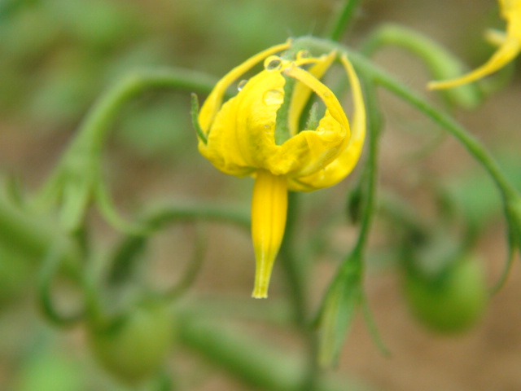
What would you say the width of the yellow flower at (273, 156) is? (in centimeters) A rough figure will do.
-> 1cm.
